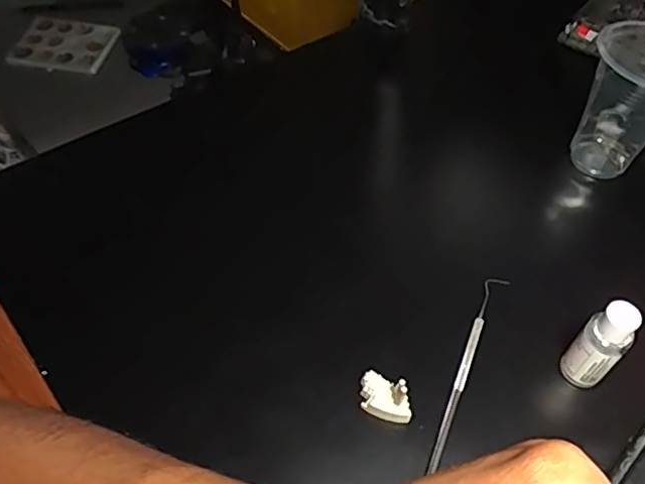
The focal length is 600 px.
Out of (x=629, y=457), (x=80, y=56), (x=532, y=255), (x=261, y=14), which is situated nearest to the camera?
(x=629, y=457)

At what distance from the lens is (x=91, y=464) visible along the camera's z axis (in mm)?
210

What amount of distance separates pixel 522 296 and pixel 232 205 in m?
0.264

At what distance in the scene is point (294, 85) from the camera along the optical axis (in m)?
0.506

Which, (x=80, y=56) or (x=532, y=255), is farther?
(x=80, y=56)

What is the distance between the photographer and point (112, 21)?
2.807 feet

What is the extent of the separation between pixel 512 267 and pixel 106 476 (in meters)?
0.363

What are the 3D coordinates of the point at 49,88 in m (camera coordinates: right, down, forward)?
(-0.351, -0.198, 0.795)

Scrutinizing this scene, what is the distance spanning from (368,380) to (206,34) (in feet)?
2.031

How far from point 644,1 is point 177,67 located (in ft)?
1.762

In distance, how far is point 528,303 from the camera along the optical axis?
1.586ft

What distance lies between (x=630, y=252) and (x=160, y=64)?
585 mm

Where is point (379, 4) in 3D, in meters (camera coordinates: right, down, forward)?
(0.050, -0.206, 0.519)

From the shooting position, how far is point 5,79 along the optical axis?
31.52 inches

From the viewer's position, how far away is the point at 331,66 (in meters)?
0.521

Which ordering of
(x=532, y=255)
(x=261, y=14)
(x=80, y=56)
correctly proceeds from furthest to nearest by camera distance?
(x=80, y=56) → (x=261, y=14) → (x=532, y=255)

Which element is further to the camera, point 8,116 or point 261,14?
point 8,116

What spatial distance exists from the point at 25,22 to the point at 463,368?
2.487 feet

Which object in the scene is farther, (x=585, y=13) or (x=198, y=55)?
(x=198, y=55)

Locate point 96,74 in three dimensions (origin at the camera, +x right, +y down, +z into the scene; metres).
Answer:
(-0.292, -0.217, 0.794)

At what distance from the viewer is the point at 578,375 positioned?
318mm

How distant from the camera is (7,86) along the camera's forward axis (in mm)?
799

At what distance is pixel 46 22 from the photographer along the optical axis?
2.657 ft
